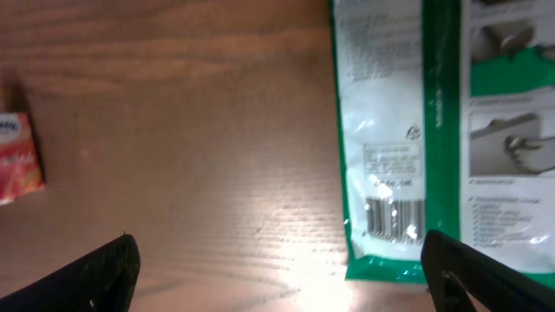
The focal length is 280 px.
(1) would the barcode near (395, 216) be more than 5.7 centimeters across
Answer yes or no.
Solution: no
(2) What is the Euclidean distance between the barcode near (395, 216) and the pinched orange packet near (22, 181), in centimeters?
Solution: ~31.7 centimeters
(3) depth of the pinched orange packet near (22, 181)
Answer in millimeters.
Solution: Somewhere near 252 millimeters.
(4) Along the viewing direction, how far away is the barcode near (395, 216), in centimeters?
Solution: Around 18.8 centimeters.
